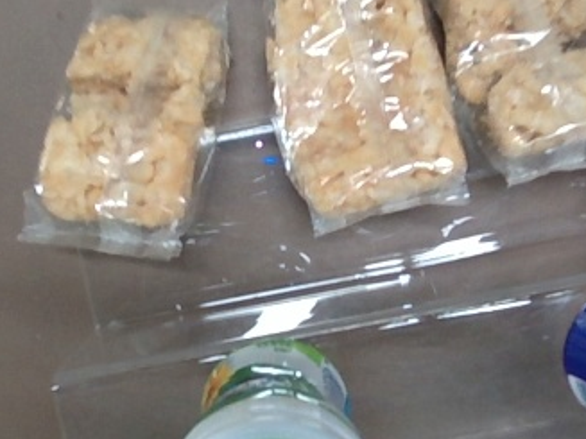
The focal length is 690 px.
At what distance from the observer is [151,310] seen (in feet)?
1.079

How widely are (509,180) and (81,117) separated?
17.4 cm

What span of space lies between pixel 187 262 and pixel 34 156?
0.087 metres

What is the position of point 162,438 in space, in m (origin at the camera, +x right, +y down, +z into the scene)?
(-0.064, 0.106, 0.332)

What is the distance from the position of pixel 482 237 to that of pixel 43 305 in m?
0.212

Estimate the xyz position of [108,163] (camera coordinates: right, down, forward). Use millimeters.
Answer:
(-73, -22, 272)

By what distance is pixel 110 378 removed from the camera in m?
0.330

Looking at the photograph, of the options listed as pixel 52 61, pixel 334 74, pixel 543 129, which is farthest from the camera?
pixel 52 61

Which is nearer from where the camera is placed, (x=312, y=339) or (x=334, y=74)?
(x=334, y=74)

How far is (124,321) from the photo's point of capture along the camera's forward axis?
0.329m

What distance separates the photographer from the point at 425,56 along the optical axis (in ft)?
0.921

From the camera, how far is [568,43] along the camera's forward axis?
0.281 m

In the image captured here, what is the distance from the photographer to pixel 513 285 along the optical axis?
12.88 inches

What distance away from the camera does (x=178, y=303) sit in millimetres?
329

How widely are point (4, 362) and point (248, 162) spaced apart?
153mm

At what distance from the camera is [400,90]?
0.280m

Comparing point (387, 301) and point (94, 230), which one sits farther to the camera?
point (387, 301)

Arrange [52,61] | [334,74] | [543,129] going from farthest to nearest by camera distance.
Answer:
[52,61], [334,74], [543,129]

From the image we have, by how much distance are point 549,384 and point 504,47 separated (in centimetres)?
16.1

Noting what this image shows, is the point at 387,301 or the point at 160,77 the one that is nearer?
the point at 160,77

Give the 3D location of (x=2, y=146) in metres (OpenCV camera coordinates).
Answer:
(-0.137, -0.035, 0.324)

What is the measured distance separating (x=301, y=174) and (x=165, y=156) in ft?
0.182

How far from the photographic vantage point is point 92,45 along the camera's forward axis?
29.4cm
